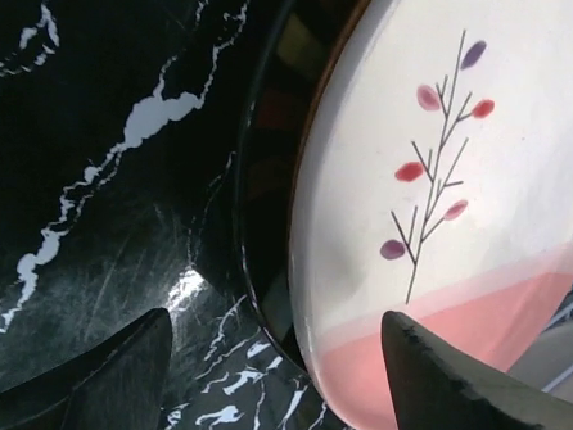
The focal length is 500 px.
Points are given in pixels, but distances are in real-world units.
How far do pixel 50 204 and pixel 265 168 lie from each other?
0.065 metres

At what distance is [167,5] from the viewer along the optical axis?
151mm

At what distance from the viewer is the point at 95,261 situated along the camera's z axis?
0.164m

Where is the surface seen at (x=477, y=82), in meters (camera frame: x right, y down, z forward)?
(0.062, -0.043, 0.165)

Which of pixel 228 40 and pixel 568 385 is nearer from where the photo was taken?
pixel 228 40

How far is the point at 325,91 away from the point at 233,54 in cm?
4.2

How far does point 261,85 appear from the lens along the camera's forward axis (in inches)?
5.66

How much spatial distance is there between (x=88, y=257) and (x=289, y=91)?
0.083 meters

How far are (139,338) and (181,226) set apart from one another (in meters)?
0.072

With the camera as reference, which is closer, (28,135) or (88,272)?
(28,135)

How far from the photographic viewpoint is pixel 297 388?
0.241 metres

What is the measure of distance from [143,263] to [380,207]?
0.083 m

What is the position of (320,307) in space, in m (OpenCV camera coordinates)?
(0.011, 0.029, 0.155)

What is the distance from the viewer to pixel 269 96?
14.7 centimetres

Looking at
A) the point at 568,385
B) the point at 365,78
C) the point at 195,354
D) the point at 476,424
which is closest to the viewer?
the point at 476,424

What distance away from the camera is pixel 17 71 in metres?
0.135

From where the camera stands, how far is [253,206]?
0.157 metres

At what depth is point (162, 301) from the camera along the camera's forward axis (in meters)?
0.183

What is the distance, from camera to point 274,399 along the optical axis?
235mm

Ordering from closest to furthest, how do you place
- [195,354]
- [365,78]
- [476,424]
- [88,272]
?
1. [476,424]
2. [365,78]
3. [88,272]
4. [195,354]

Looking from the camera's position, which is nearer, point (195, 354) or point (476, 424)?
point (476, 424)

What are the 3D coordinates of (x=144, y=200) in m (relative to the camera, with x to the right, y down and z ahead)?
(-0.047, -0.004, 0.167)

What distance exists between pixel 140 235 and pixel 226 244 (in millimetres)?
34
